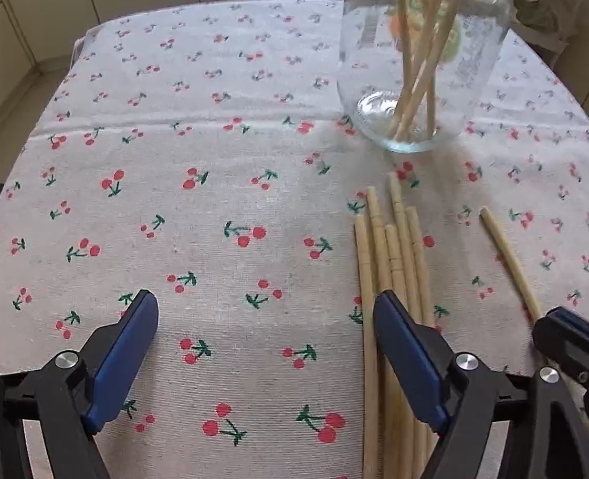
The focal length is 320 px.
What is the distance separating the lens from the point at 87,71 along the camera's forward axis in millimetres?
205

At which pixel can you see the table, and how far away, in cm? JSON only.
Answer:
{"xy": [213, 162], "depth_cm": 16.5}

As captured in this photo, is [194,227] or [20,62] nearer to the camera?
[194,227]

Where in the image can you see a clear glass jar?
(422,46)

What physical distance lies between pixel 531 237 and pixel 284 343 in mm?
150

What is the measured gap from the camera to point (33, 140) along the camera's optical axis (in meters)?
0.165

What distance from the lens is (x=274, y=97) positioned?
0.632 ft

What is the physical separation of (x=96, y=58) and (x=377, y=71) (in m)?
0.242

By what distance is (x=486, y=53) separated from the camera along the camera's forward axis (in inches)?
4.57

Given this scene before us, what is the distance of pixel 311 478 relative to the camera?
0.097 m

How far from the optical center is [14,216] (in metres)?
0.138

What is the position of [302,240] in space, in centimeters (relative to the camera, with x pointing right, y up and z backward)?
(0.3, -0.1, -14.6)

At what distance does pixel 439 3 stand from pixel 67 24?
1.225 meters

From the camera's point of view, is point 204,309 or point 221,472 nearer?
point 221,472

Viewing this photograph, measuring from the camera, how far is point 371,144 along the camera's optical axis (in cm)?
17.7

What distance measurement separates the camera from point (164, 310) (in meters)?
0.125

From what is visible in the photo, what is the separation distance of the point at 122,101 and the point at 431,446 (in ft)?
0.863

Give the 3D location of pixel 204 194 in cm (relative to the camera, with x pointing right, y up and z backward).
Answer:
(-4.4, 2.2, -15.4)

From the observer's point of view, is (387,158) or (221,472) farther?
(387,158)
